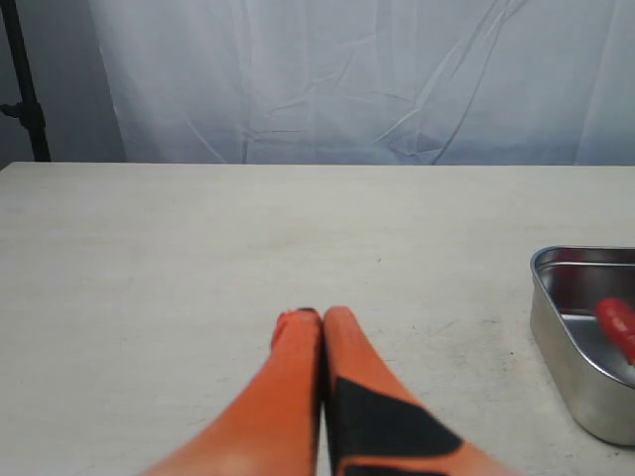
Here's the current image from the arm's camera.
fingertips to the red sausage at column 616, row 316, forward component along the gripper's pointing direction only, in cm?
21.9 centimeters

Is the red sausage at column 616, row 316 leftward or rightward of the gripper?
right

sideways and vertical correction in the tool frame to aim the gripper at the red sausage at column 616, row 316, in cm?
right 22.4 centimeters / down 12.9 centimeters

